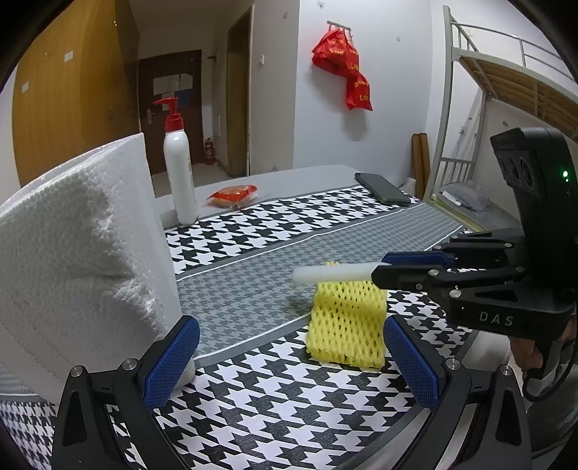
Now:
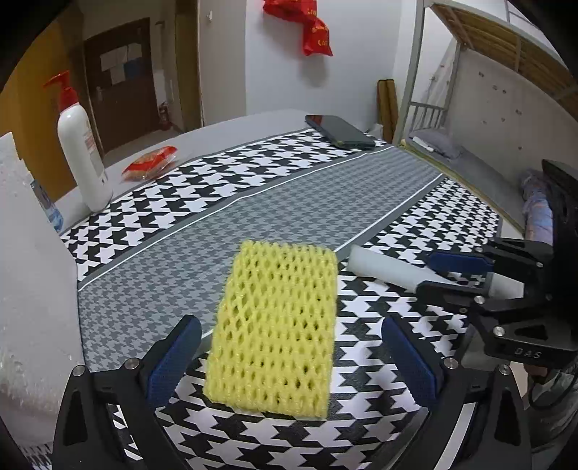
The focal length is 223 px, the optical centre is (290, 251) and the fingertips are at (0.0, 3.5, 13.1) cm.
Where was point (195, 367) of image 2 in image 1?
[293, 337]
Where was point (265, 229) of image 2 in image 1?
[337, 257]
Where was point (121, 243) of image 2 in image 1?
[219, 252]
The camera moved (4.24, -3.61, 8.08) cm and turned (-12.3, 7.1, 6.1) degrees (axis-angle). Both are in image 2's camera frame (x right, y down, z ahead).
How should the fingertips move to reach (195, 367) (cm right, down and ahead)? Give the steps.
Match in image 1: (293, 337)
Lens distortion: too large to triangulate
Depth ≈ 11.2 cm
Right of the camera ≈ -5.7 cm
Down from the camera ≈ 7.0 cm
Offset = (right, down, depth) − fingertips = (-5.7, 7.0, 11.2) − (0.0, 3.5, 13.1) = (-5.7, 3.5, -1.9) cm
Between the fingers? no
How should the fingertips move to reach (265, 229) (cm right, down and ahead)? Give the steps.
Match in image 1: (337, 257)
Lens distortion: small
Corrected for the turn = (337, 257) rotated by (12.3, -7.1, -6.1) degrees = (307, 205)
Disparity in x = 307 − 265 = 42 px
Pixels from centre = 307 − 290 = 17 px
Depth = (focal length × move right − pixels from centre × move ahead) ÷ disparity = (223 × 4.24 − 17 × 8.08) ÷ 42 = (945.52 − 137.36) ÷ 42 = 808.16 ÷ 42 = 19.2 cm
Right of the camera = (x − centre x) × depth ÷ focal length = (265 − 290) × 19.2 ÷ 223 = -2.2 cm
Down from the camera = (y − centre y) × depth ÷ focal length = (229 − 251) × 19.2 ÷ 223 = -1.9 cm
Offset = (right, down, depth) − fingertips = (-2.2, -1.9, 19.2) − (0.0, 3.5, 13.1) = (-2.2, -5.4, 6.1) cm
Between the fingers? no
